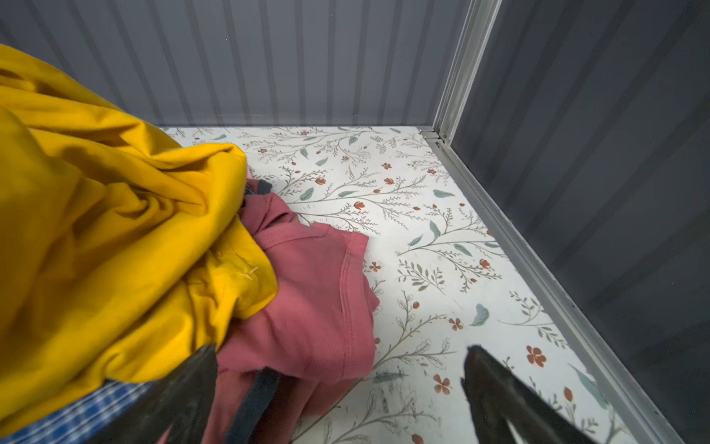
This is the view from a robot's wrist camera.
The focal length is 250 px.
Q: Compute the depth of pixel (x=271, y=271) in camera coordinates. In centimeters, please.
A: 15.6 centimeters
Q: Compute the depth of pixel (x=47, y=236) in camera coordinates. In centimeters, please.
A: 11.1 centimeters
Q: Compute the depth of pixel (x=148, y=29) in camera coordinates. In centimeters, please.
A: 40.5 centimeters
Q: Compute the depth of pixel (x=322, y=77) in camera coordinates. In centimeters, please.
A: 48.5 centimeters
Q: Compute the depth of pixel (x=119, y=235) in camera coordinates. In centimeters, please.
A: 15.2 centimeters
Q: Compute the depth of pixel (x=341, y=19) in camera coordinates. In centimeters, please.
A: 42.7 centimeters
